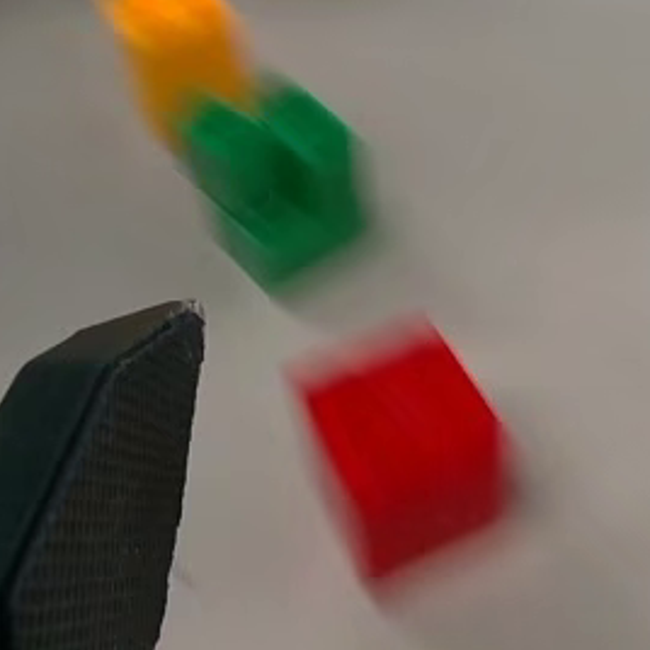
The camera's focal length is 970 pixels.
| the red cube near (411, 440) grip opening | 0.030m |
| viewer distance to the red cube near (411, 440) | 0.164m |
